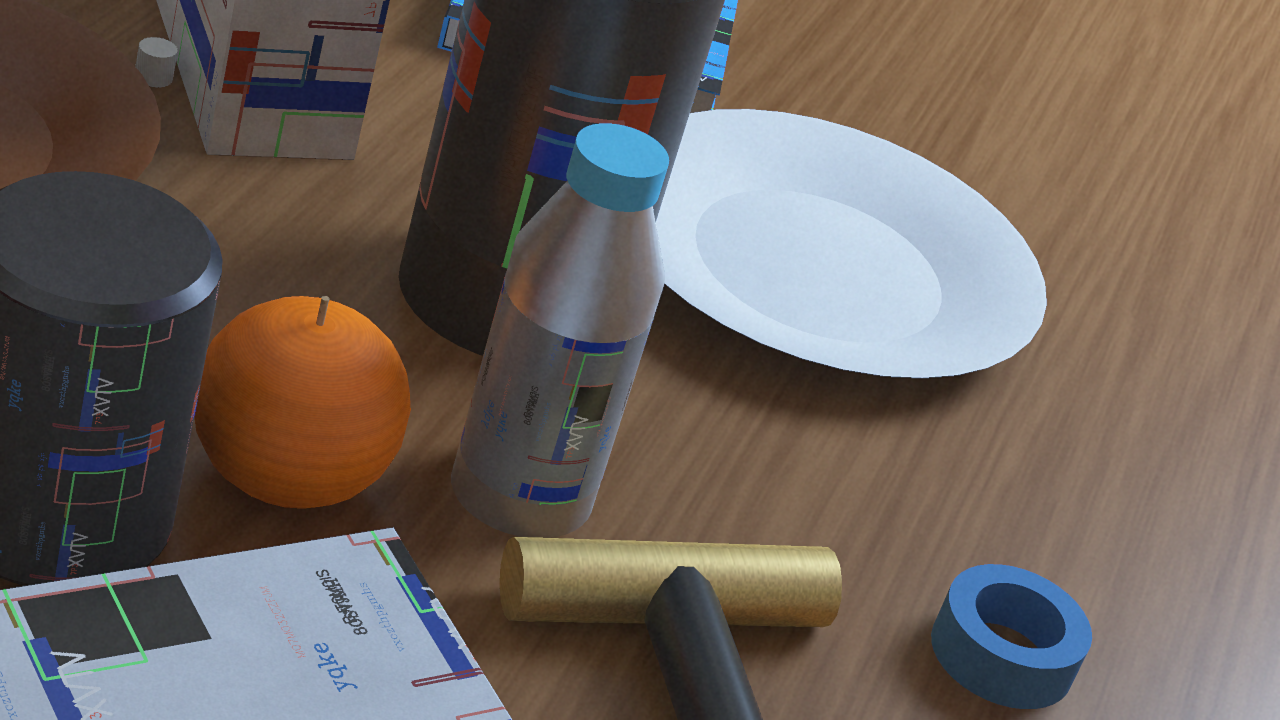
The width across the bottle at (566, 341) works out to 4.9cm.
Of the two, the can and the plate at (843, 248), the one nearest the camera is the can.
